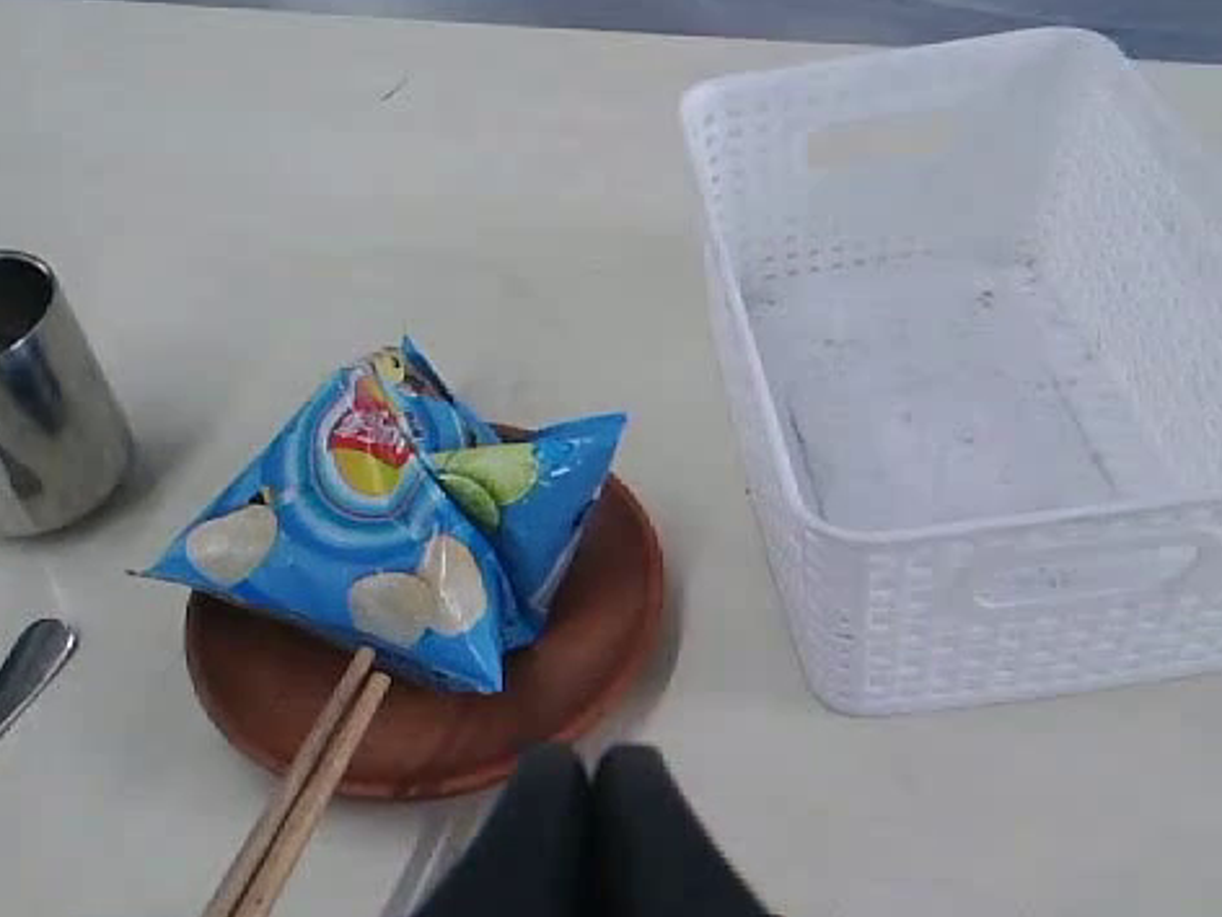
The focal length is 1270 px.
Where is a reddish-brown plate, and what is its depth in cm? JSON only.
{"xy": [262, 672], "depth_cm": 39.2}
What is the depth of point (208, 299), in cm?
54.2
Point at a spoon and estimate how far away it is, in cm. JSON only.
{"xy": [45, 646], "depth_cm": 42.4}
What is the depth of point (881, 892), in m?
0.338
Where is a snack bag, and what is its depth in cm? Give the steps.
Pixel: (371, 529)
Endpoints: (266, 450), (565, 566)
Apparent size = √((565 - 266)² + (566 - 450)²) = 321 px
Actual size ≈ 9.8 cm
Distance = focal length × actual size / apparent size = 1270 × 9.8 / 321 = 38.8 cm
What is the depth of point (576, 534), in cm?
37.7
